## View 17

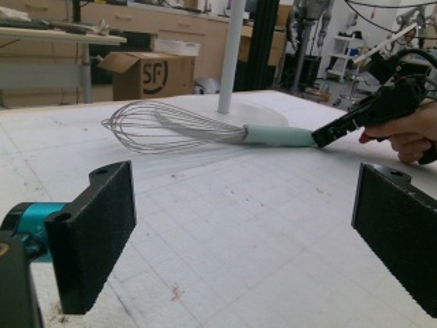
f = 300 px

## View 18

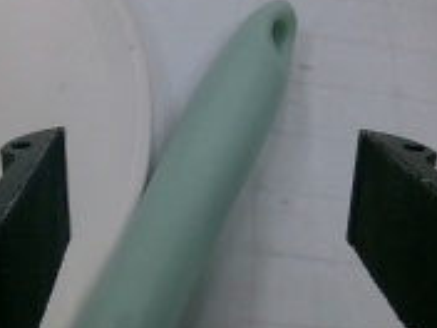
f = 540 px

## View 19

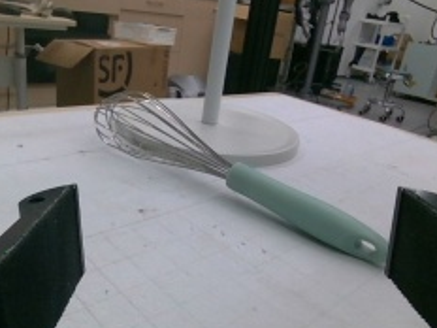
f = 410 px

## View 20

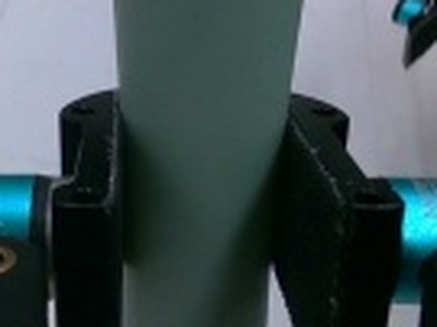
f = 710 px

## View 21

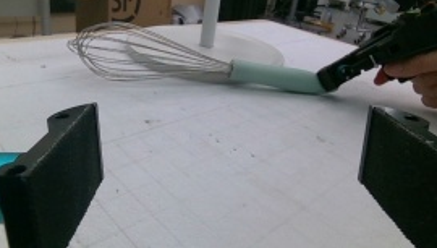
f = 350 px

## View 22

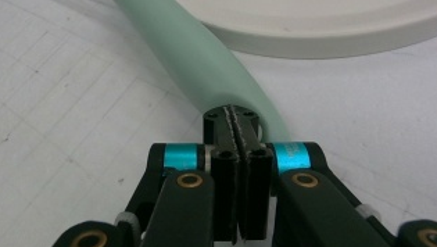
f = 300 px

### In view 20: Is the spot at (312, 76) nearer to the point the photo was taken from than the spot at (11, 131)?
no

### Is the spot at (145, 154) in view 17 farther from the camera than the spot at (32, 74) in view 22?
yes

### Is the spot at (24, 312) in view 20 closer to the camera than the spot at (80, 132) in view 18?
yes

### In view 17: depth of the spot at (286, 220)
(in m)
0.25

